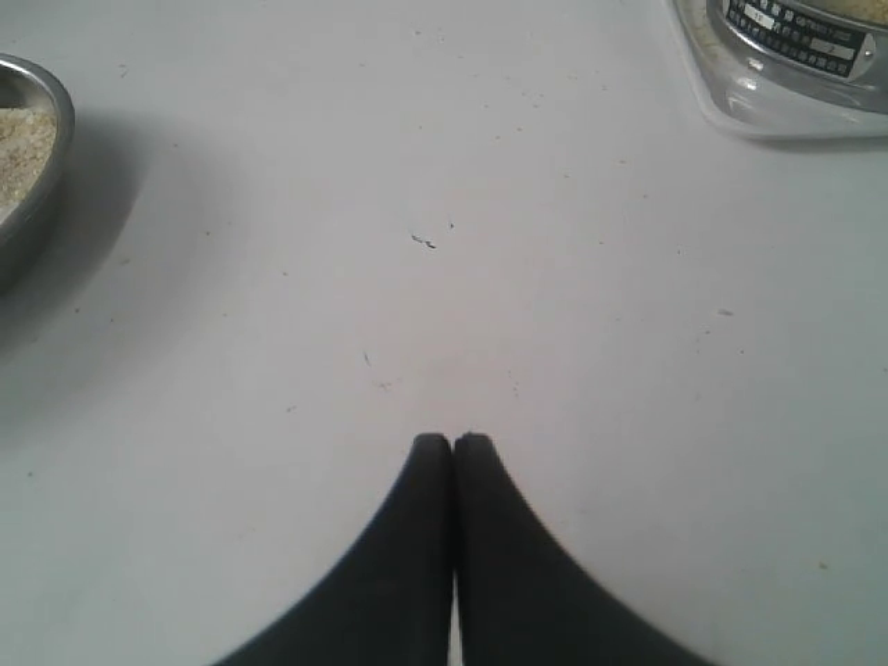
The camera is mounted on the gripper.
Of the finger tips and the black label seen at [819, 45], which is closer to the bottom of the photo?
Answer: The finger tips are nearer the bottom of the photo than the black label seen at [819, 45].
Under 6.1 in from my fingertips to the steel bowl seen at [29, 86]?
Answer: no
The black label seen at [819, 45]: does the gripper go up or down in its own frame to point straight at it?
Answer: Shift up.
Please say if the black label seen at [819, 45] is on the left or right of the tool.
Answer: It's right for the black label seen at [819, 45].
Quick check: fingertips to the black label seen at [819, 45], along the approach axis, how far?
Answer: Still 10.4 in.
